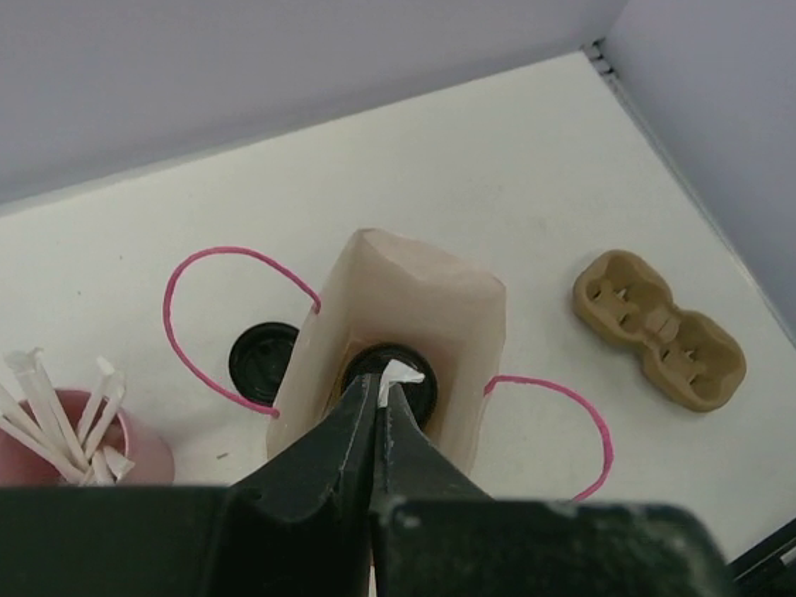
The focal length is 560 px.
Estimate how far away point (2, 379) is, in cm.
56.4
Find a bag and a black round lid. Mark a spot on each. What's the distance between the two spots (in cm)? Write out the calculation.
Bag: pixel (398, 290), depth ~ 43.9 cm
Black round lid: pixel (260, 354), depth ~ 59.3 cm
Offset across the image ~ 15.7 cm
Depth offset = 59.3 - 43.9 = 15.4 cm
Distance = sqrt(offset across the image**2 + depth offset**2) = sqrt(15.7**2 + 15.4**2) = 22.0 cm
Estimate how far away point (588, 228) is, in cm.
74.4
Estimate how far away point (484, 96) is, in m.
0.799
